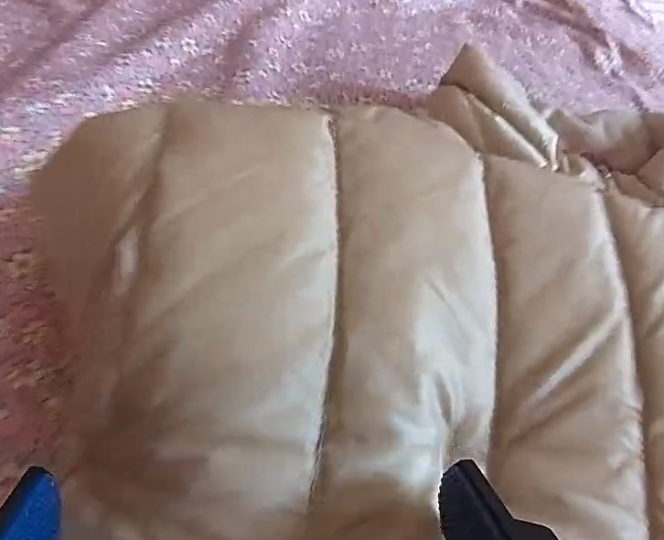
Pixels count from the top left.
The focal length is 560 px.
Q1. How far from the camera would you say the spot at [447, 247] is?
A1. Roughly 5.7 inches

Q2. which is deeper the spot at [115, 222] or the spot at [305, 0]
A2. The spot at [305, 0]

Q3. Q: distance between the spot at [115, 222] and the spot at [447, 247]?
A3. Roughly 3.4 inches

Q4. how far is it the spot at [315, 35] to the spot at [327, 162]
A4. Roughly 9.1 inches

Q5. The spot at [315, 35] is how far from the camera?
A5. Roughly 13.6 inches

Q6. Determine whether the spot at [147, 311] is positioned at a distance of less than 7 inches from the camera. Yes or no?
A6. Yes

